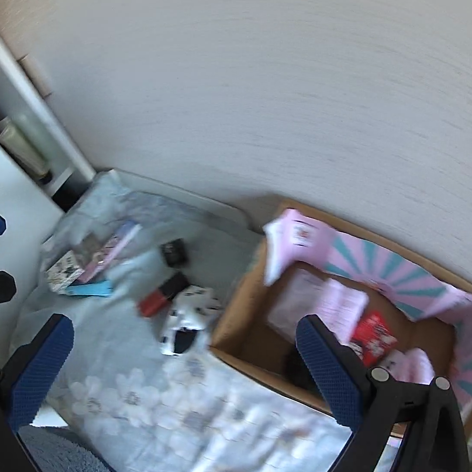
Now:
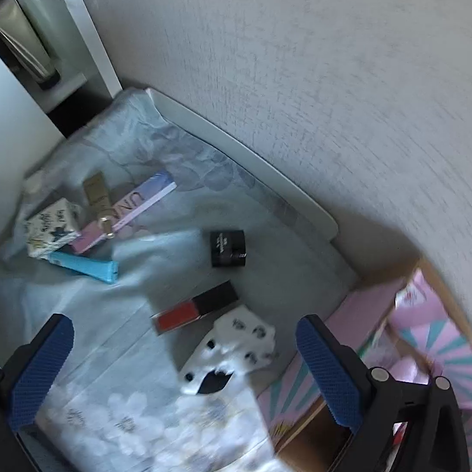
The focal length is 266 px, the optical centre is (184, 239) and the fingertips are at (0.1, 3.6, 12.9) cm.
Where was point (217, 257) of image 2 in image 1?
[168, 258]
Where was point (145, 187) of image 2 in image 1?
[121, 231]
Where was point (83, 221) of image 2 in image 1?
[85, 263]
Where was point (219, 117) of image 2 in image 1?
[159, 173]
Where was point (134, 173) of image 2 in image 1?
[114, 227]
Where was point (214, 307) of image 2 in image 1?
[176, 293]
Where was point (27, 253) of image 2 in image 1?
[50, 290]
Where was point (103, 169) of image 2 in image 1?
[94, 229]
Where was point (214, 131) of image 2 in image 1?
[159, 186]
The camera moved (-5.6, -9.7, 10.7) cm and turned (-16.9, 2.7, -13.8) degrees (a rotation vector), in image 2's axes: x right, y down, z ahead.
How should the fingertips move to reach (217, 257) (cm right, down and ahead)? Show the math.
Match in image 1: (168, 258)
Lens distortion: small
Corrected for the turn = (168, 258) rotated by (16.9, -2.7, 13.8) degrees = (160, 173)
Disparity in y = 173 - 257 = -84 px
Pixels from centre = 173 - 239 = -66 px
Depth = (focal length × move down - pixels from centre × move ahead) / disparity = (266 × (-9.7) - (-66) × 10.7) / (-84) = (-2580.2 - (-706.2)) / (-84) = -1874 / (-84) = 22.3 cm
Right of the camera = (x - centre x) × depth / focal length = (217 - 184) × 22.3 / 266 = 2.8 cm
Down from the camera = (y - centre y) × depth / focal length = (257 - 239) × 22.3 / 266 = 1.5 cm
From the fingertips = (right, down, depth) - fingertips = (2.8, 1.5, 22.3) - (0.1, 3.6, 12.9) = (2.7, -2.1, 9.4) cm
Is that point where the fingertips would close? no
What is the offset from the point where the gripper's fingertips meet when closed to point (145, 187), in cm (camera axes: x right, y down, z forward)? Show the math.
Match in image 1: (121, 231)
Lens distortion: small
Corrected for the turn = (121, 231) rotated by (16.9, -2.7, 13.8) degrees = (117, 131)
Disparity in y = 131 - 187 = -56 px
Pixels from centre = 131 - 239 = -108 px
Depth = (focal length × move down - pixels from centre × move ahead) / disparity = (266 × (-9.7) - (-108) × 10.7) / (-56) = (-2580.2 - (-1155.6)) / (-56) = -1424.6 / (-56) = 25.4 cm
Right of the camera ≈ -3.8 cm
Down from the camera ≈ -5.1 cm
From the fingertips = (right, down, depth) - fingertips = (-3.8, -5.1, 25.4) - (0.1, 3.6, 12.9) = (-3.9, -8.7, 12.5) cm
Is that point where the fingertips would close? no
